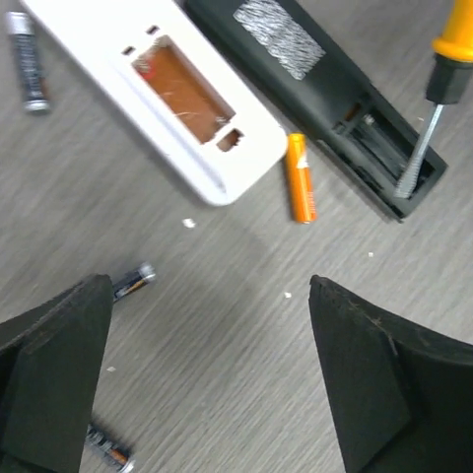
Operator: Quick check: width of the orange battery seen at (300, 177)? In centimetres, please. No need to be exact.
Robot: Around 1 cm.
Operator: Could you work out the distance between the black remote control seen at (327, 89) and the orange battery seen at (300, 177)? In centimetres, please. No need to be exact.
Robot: Around 4 cm.
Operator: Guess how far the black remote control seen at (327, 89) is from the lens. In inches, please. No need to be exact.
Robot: Around 7 in.
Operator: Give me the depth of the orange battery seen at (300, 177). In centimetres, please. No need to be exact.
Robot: Around 19 cm.
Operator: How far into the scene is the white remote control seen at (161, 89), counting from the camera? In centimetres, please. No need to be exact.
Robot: Around 17 cm.
